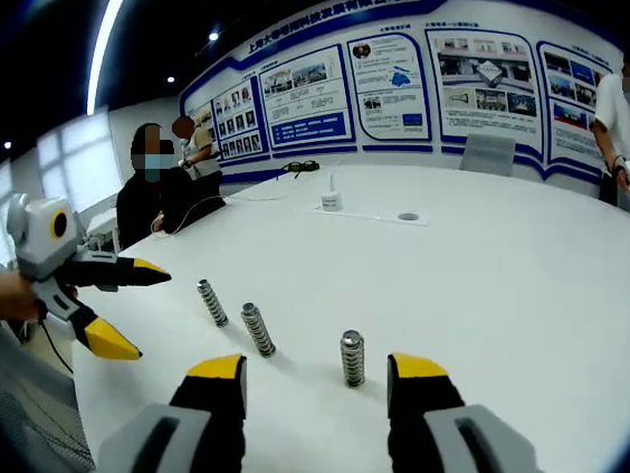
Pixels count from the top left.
Ranking the flat pin cap located at (351, 337) and point (375, 300) by distance from the camera, which comes out farther? Answer in JSON. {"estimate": "point (375, 300)"}
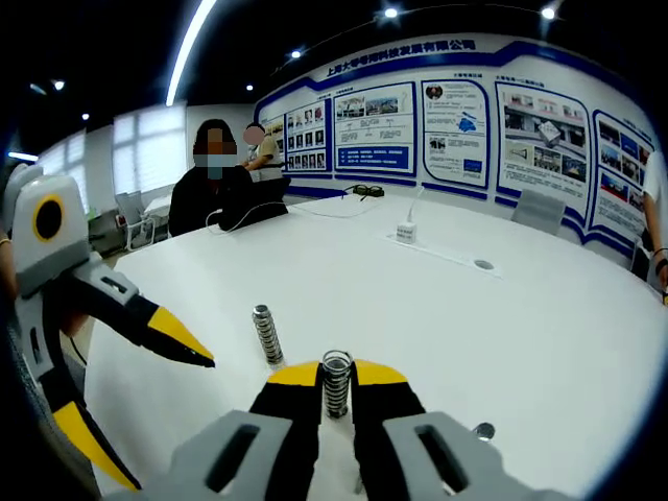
Ranking the spring located at (268, 335) and point (375, 118) by distance from the camera, which comes out farther? Answer in JSON. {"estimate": "point (375, 118)"}
